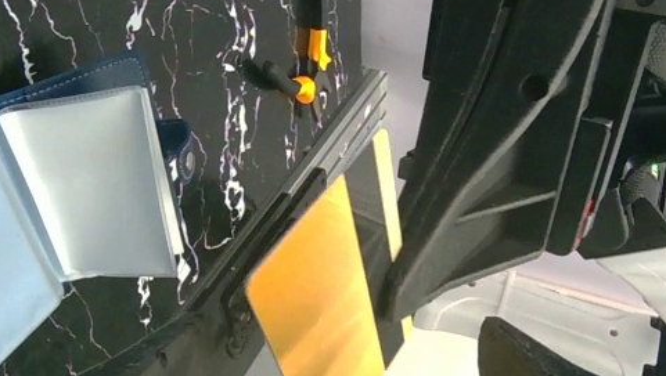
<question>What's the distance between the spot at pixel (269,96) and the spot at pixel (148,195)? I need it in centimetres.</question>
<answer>22.8 centimetres</answer>
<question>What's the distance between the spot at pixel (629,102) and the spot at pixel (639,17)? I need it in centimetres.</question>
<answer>2.7 centimetres</answer>
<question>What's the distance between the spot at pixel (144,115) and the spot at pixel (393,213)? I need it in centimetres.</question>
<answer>14.5 centimetres</answer>
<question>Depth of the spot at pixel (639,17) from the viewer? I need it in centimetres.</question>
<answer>19.4 centimetres</answer>
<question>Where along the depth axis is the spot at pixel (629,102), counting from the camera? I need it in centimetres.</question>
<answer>20.3 centimetres</answer>
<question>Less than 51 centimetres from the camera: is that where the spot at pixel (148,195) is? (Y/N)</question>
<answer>Y</answer>
